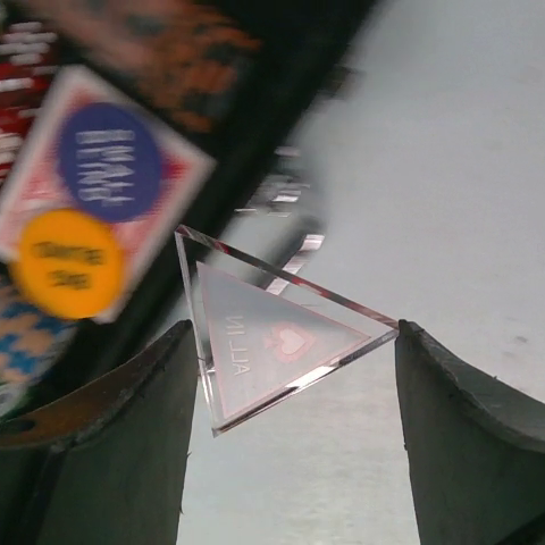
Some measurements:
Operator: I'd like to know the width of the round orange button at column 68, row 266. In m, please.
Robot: 0.048m
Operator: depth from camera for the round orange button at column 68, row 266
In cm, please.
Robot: 21.0cm
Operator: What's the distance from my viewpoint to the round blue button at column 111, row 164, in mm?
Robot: 195mm
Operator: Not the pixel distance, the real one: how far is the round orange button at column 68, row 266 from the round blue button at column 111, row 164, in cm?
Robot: 5.0cm
